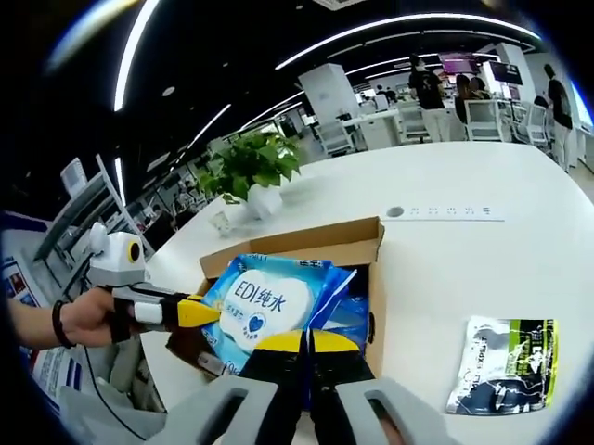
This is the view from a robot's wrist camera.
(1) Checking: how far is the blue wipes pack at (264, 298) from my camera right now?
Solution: Estimated at 15.5 cm.
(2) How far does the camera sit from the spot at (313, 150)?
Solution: I'd say 430.0 cm.
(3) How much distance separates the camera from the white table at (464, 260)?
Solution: It's about 22.9 cm away.
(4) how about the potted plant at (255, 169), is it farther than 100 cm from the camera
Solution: No.
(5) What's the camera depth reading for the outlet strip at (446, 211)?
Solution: Looks like 32.8 cm.
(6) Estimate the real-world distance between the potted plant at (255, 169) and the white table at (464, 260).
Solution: 57.9 cm or so.
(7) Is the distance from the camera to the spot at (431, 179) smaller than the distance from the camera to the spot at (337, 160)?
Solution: Yes.
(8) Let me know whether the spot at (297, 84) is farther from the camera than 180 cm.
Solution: Yes.
